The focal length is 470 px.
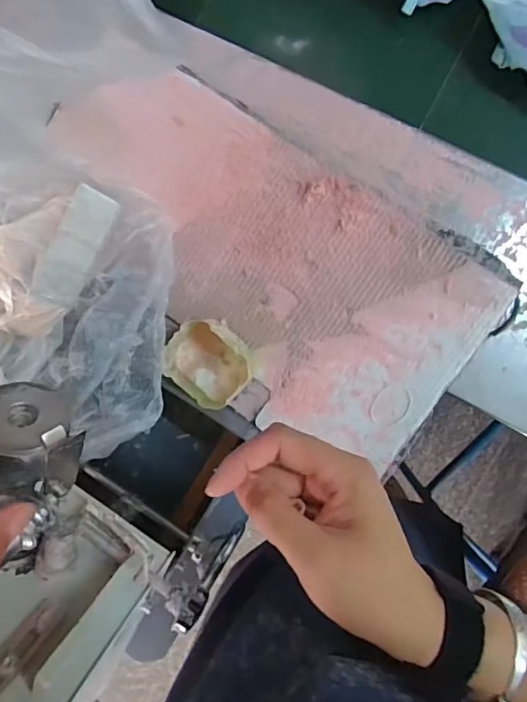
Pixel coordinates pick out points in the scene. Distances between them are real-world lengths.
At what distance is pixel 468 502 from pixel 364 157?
106.8 cm

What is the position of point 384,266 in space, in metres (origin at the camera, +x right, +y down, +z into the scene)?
(0.136, -0.095, 0.525)

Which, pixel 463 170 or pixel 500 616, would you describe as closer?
pixel 500 616

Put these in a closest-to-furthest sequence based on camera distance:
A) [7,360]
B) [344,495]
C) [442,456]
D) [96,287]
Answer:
[344,495]
[7,360]
[96,287]
[442,456]

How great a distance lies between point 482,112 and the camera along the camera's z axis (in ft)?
1.77

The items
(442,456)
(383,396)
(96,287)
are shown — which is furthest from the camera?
(442,456)

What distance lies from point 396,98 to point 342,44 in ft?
0.30

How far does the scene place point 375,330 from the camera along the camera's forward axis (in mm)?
534

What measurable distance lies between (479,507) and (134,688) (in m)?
1.22

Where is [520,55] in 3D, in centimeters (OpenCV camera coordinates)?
(26.2, -30.1, 46.9)

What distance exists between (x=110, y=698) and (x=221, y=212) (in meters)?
1.68

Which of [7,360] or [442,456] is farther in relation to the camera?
[442,456]

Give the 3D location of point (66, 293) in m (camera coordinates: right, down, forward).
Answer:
(-0.133, -0.039, 0.319)

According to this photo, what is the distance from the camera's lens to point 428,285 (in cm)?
51.5

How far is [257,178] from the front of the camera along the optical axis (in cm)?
54.0

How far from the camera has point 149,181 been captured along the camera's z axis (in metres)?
0.56

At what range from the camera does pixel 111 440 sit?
51.9cm

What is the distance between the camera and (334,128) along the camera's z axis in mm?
538

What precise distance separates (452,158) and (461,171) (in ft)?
0.06

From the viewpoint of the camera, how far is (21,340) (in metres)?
0.43

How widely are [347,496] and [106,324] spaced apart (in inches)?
12.38

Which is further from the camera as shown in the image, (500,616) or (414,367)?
(414,367)

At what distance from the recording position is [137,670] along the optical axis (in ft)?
5.08
